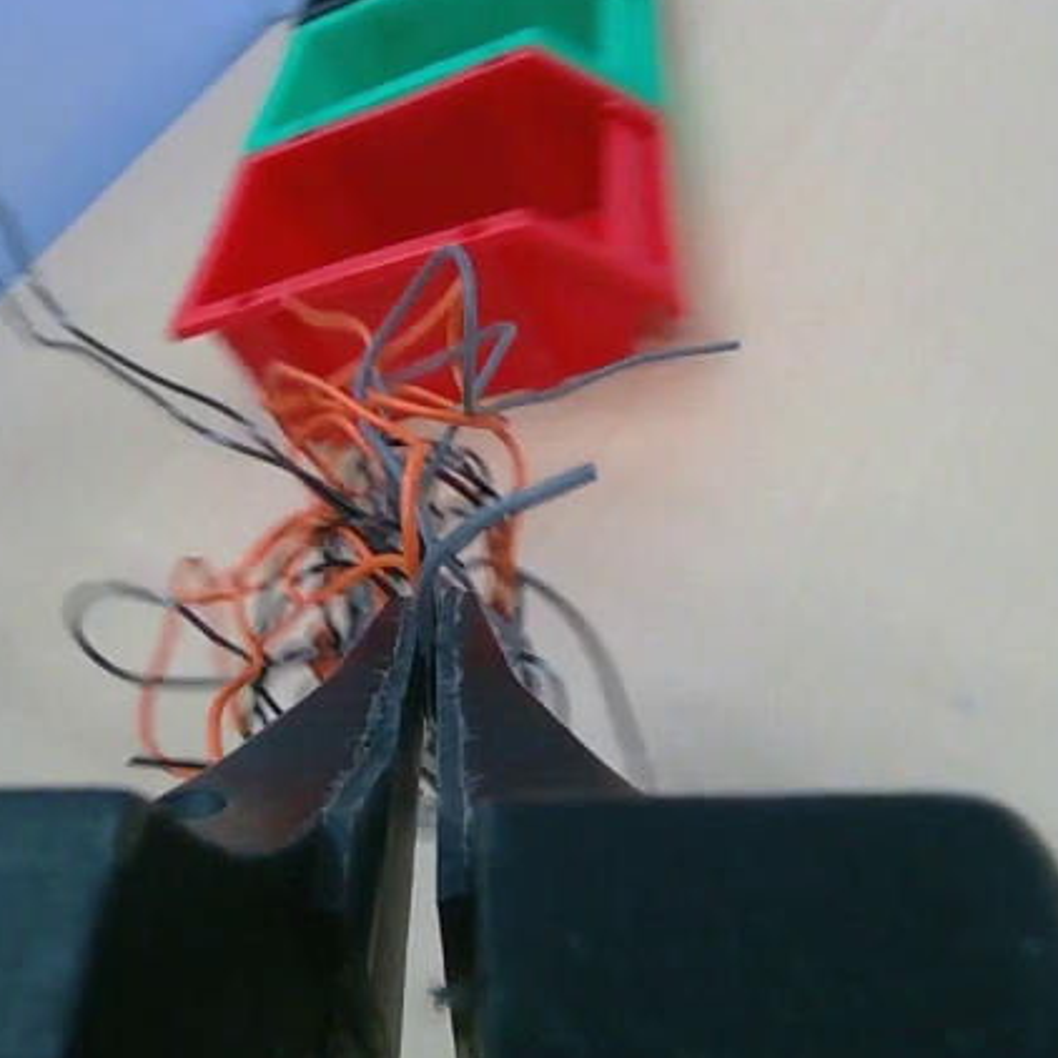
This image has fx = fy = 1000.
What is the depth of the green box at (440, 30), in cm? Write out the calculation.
Physical span ≈ 18.5 cm
Opposite edges: (291, 47), (652, 6)
Span in the image = sqrt((652 - 291)^2 + (47 - 6)^2) = 363 px
Depth = focal length * physical span / span in the image = 1000 * 18.5 / 363 = 51.0 cm
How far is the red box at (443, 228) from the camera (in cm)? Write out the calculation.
Physical span ≈ 18.8 cm
Opposite edges: (206, 253), (668, 205)
Span in the image = sqrt((668 - 206)^2 + (253 - 205)^2) = 464 px
Depth = focal length * physical span / span in the image = 1000 * 18.8 / 464 = 40.5 cm
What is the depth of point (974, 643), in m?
0.25
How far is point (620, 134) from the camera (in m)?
0.40
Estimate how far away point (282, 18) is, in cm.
79.7
